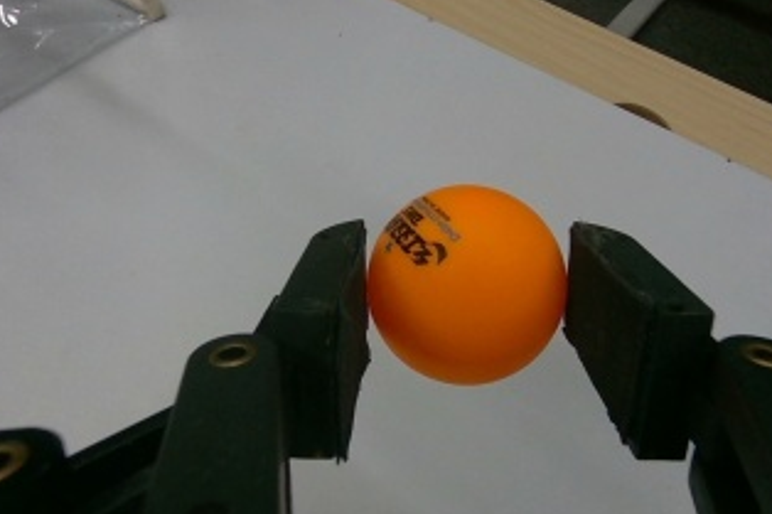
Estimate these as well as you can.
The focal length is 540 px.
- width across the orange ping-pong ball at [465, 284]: 3.4 cm
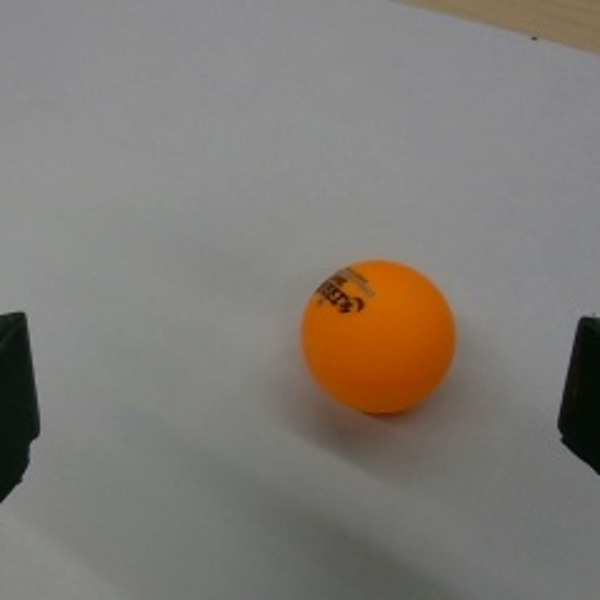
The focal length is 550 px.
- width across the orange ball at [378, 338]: 3.7 cm
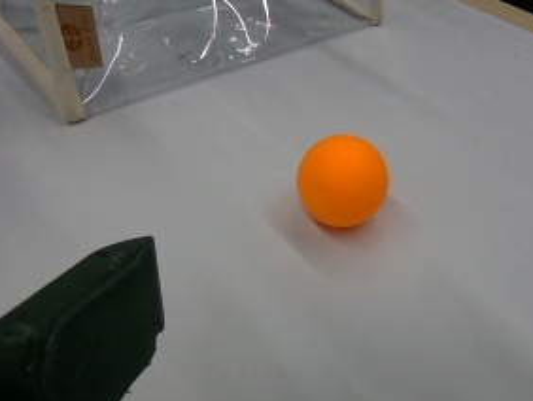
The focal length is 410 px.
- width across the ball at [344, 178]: 3.8 cm
